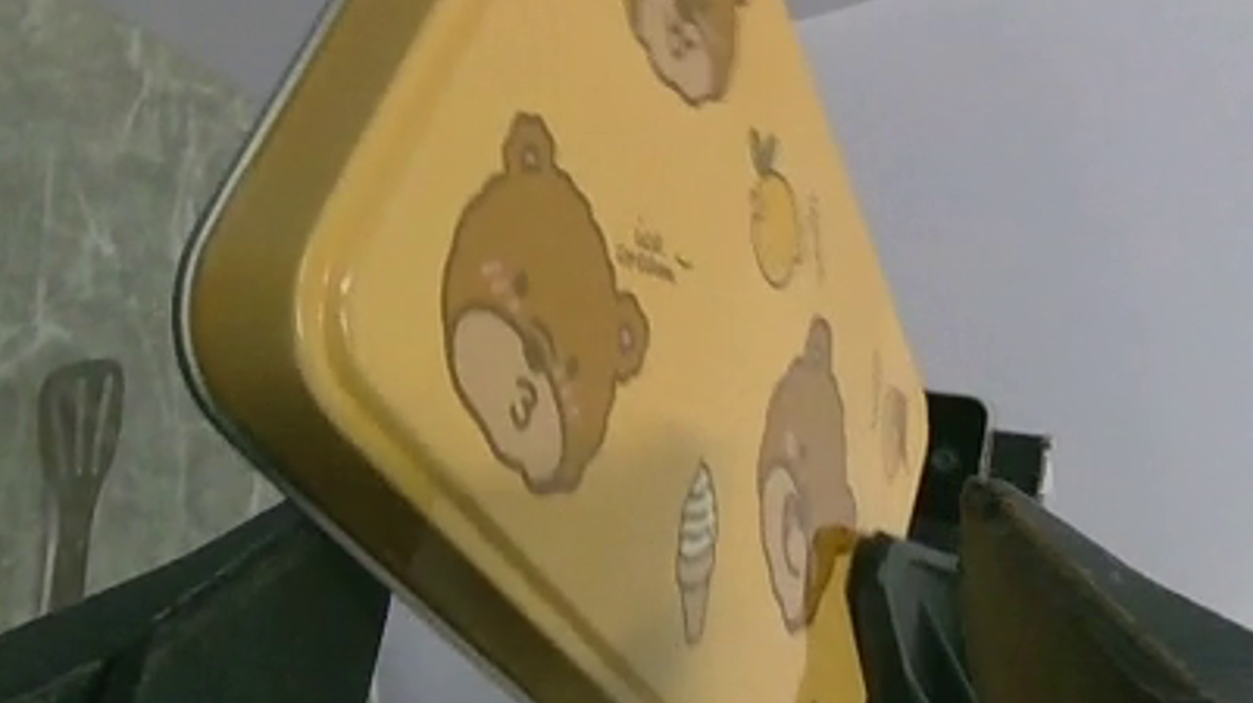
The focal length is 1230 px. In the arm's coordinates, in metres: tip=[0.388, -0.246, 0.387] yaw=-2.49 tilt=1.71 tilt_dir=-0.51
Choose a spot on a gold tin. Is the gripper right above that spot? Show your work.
Gold tin: at (535, 310)
Where the gripper would land: (675, 496)
Gap right in the image: about -0.037 m
Gap up in the image: about -0.024 m (as if seen from straight overhead; perspective puts the point's pixel above the landing spot)
Image right, in the arm's axes = (cos(yaw), sin(yaw)) = (cos(-2.49), sin(-2.49)) = (-0.795, -0.606)
Image up, in the arm's axes = (-sin(yaw), cos(yaw)) = (0.606, -0.795)
Move = gap right * image right + gap up * image up = -0.037 * (-0.795, -0.606) + (-0.024) * (0.606, -0.795) = (0.015, 0.042) m
Goal = tip + move = (0.388, -0.246) + (0.015, 0.042) = (0.403, -0.204) m
Distance to move = sqrt(0.015^2 + 0.042^2) = 0.045 m
Lined up (within 0.02 m)? 0.045 >= 0.02, so no
